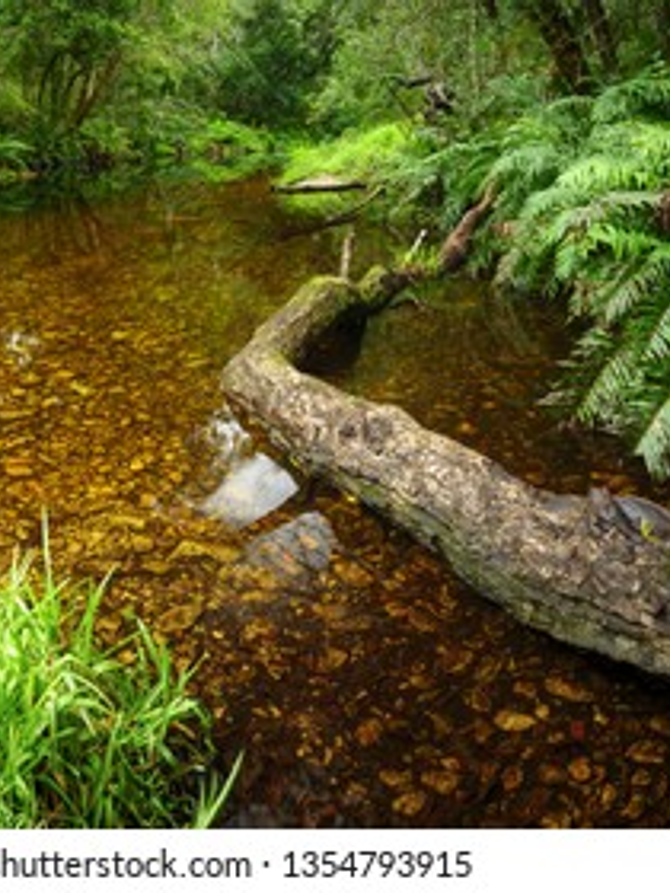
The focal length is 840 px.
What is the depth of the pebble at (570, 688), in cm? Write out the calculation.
Edge pixels: (543, 683), (593, 698)
Physical size: about 14.7 cm
Apparent size = sqrt((593 - 543)^2 + (698 - 683)^2) = 52 px
Depth = focal length * physical size / apparent size = 840 * 14.7 / 52 = 237.5 cm
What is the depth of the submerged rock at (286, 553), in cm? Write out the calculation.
Edge pixels: (249, 568), (331, 526)
Physical size: about 34.2 cm
Apparent size = sqrt((331 - 249)^2 + (568 - 526)^2) = 92 px
Depth = focal length * physical size / apparent size = 840 * 34.2 / 92 = 312.3 cm
